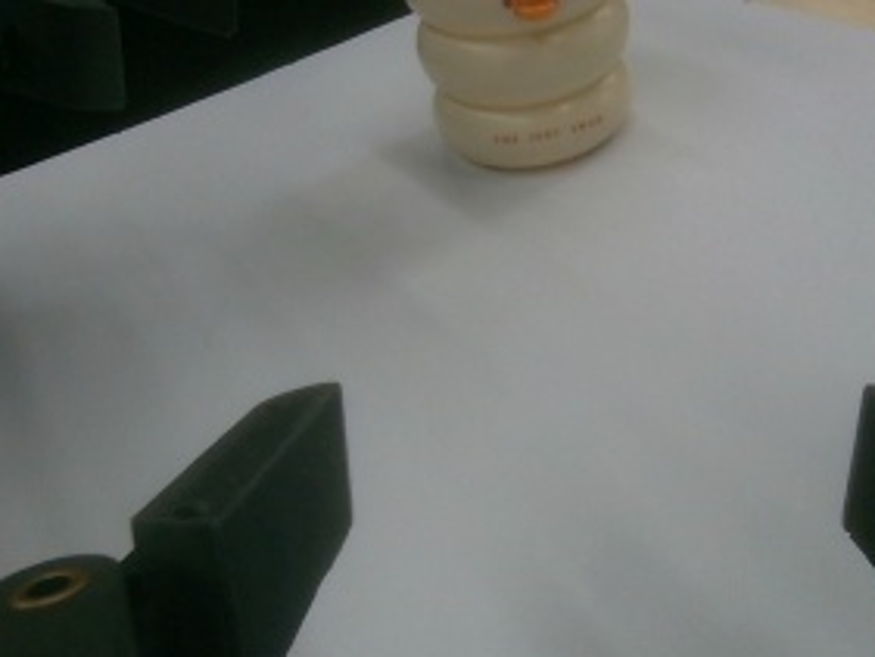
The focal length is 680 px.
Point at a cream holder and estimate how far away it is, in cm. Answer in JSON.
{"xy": [527, 73], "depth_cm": 29.7}
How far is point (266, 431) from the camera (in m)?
0.087
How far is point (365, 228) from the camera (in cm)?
32.4
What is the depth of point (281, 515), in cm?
8.1
